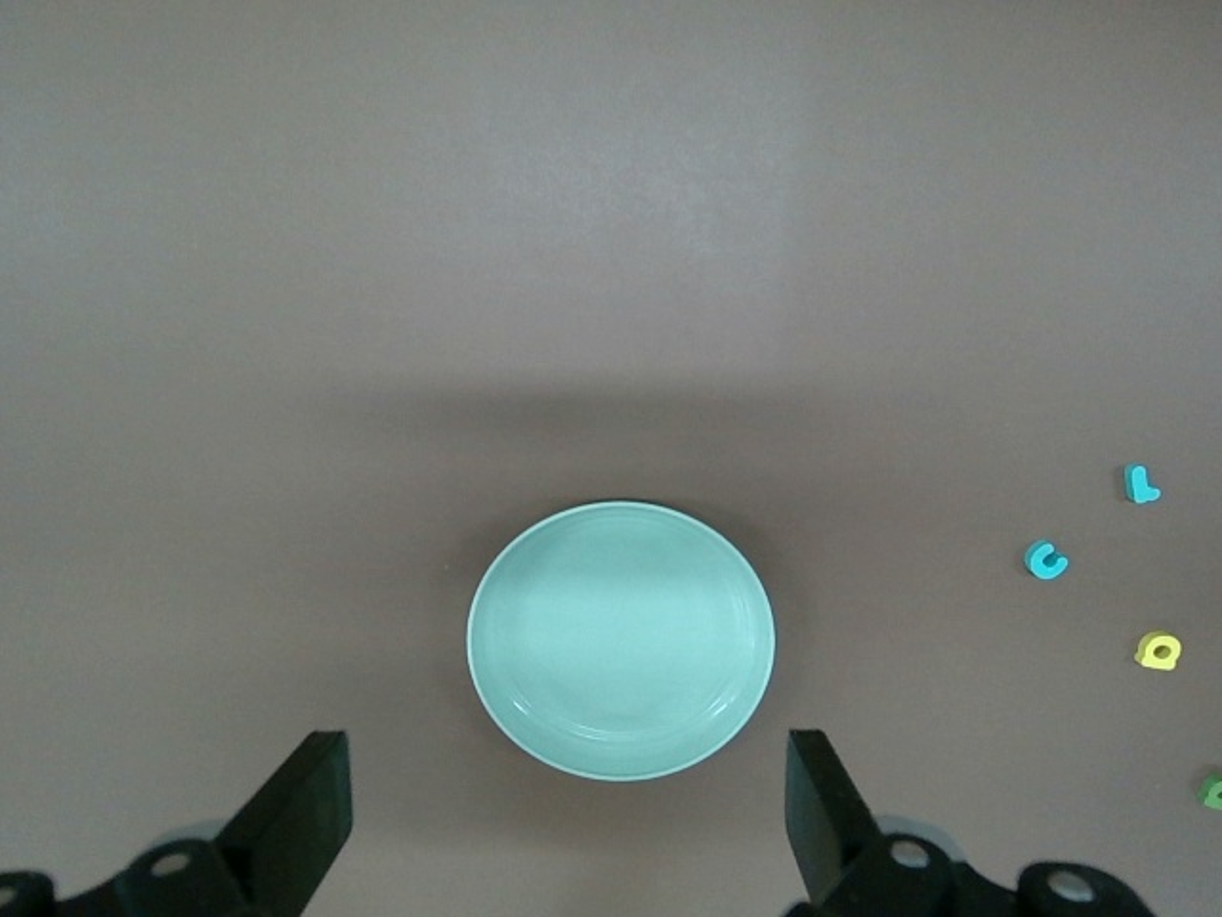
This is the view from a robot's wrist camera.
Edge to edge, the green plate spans 19.7 centimetres.
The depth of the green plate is 50.0 centimetres.
